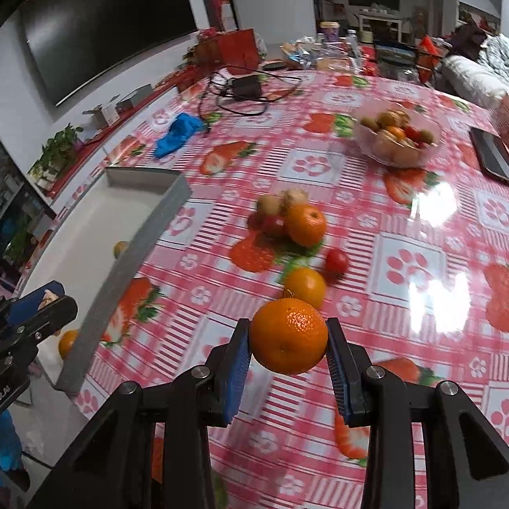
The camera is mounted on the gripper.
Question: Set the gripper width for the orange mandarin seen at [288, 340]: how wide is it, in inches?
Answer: approximately 1.3 in

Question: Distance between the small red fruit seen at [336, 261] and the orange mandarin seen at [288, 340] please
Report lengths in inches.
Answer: approximately 4.5 in

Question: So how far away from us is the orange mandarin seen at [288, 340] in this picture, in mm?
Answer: approximately 95 mm

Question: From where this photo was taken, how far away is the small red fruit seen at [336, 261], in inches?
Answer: approximately 7.8 in

